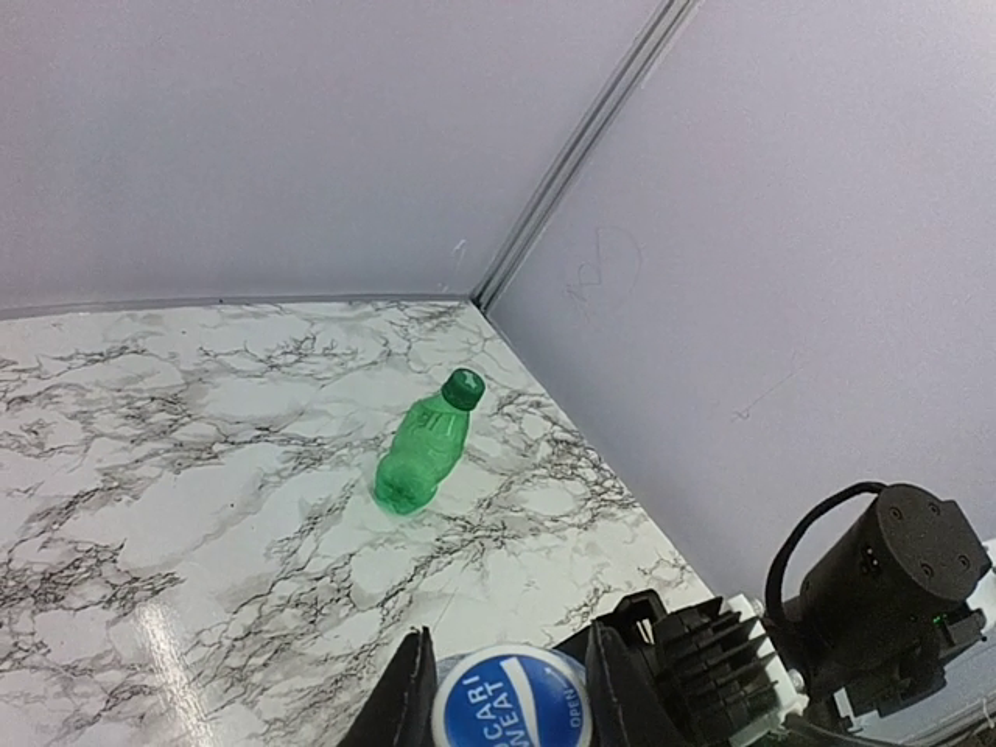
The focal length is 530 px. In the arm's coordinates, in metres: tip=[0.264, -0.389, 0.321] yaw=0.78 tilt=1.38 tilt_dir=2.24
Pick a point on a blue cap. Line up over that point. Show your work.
Blue cap: at (511, 704)
Where the gripper would land: (512, 656)
Gap right in the image ≈ -0.003 m
Gap up in the image ≈ -0.011 m
Image right, in the arm's axes = (cos(yaw), sin(yaw)) = (cos(0.78), sin(0.78)) = (0.711, 0.703)
Image up, in the arm's axes = (-sin(yaw), cos(yaw)) = (-0.703, 0.711)
Move = gap right * image right + gap up * image up = -0.003 * (0.711, 0.703) + (-0.011) * (-0.703, 0.711) = (0.006, -0.010) m
Target = tip + move = (0.264, -0.389) + (0.006, -0.010) = (0.270, -0.399) m
Distance to move = sqrt(0.006^2 + (-0.010)^2) = 0.012 m
Lined up before the move (within 0.02 m)? 0.012 < 0.02, so yes
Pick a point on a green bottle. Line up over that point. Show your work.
Green bottle: at (417, 459)
Where the gripper would land: (512, 656)
Gap right in the image ≈ 0.042 m (as if seen from straight overhead; perspective puts the point's pixel left of the landing spot)
Gap up in the image ≈ 0.275 m
Image right, in the arm's axes = (cos(yaw), sin(yaw)) = (cos(0.78), sin(0.78)) = (0.711, 0.703)
Image up, in the arm's axes = (-sin(yaw), cos(yaw)) = (-0.703, 0.711)
Move = gap right * image right + gap up * image up = 0.042 * (0.711, 0.703) + 0.275 * (-0.703, 0.711) = (-0.163, 0.225) m
Target = tip + move = (0.264, -0.389) + (-0.163, 0.225) = (0.101, -0.164) m
Distance to move = sqrt((-0.163)^2 + 0.225^2) = 0.278 m
Lined up before the move (within 0.02 m)? 0.278 >= 0.02, so no
